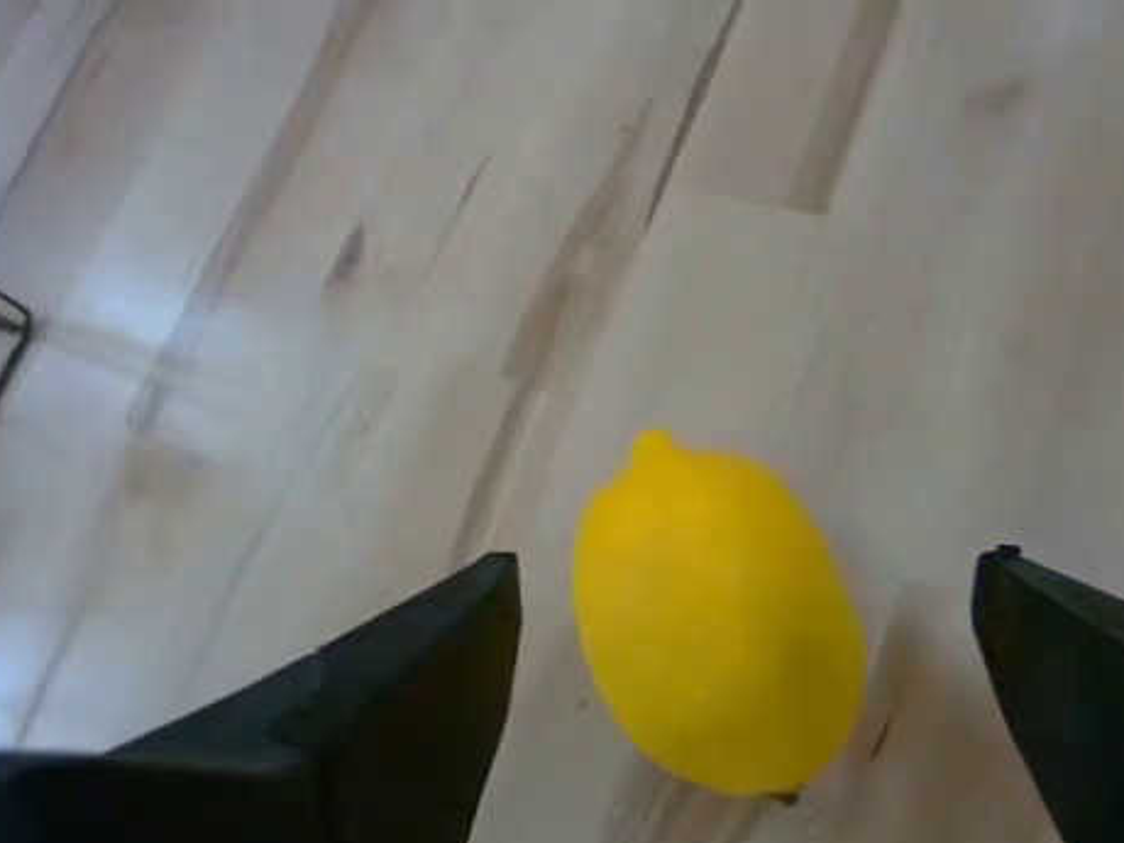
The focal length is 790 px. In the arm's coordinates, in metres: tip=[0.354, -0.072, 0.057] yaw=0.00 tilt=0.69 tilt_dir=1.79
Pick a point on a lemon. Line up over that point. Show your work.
Lemon: at (717, 641)
Going straight down, the gripper lands at: (765, 606)
Error right in the picture ≈ -0.008 m
Error up in the picture ≈ -0.005 m
Picture right, in the arm's axes = (cos(yaw), sin(yaw)) = (cos(0.00), sin(0.00)) = (1.000, 0.000)
Picture up, in the arm's axes = (-sin(yaw), cos(yaw)) = (0.000, 1.000)
Move = error right × picture right + error up × picture up = -0.008 × (1.000, 0.000) + (-0.005) × (0.000, 1.000) = (-0.008, -0.005) m
New position = tip + move = (0.354, -0.072) + (-0.008, -0.005) = (0.346, -0.077) m
Distance to move = √((-0.008)² + (-0.005)²) = 0.009 m
Lined up already (within 0.02 m)? 0.009 < 0.02, so yes
